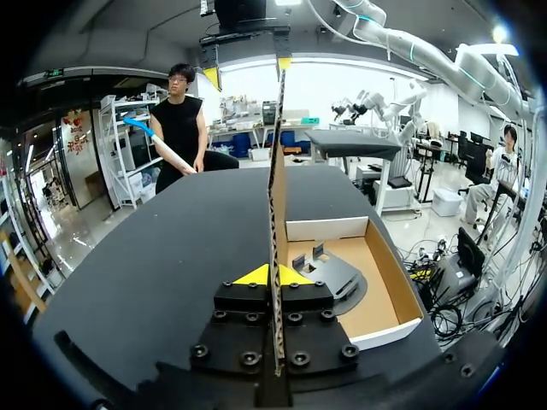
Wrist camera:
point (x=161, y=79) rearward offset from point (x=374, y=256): 3.06 meters
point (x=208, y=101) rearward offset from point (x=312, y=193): 3.80 meters
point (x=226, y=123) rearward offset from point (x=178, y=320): 4.27 meters
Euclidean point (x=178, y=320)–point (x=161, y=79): 5.43 meters
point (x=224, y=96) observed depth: 4.34 meters
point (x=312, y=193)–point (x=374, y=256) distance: 0.25 meters
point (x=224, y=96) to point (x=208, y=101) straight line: 0.47 meters
